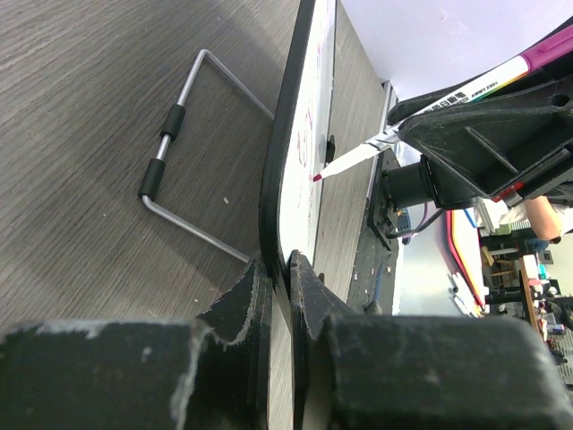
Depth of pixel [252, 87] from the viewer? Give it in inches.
13.1 in
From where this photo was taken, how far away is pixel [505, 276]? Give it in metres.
3.067 m
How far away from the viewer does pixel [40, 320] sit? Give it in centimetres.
15.8 cm
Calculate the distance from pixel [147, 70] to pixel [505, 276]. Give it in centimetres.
352.9 cm
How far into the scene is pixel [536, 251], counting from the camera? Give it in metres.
2.959 m
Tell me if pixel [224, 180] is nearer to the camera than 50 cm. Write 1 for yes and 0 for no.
1
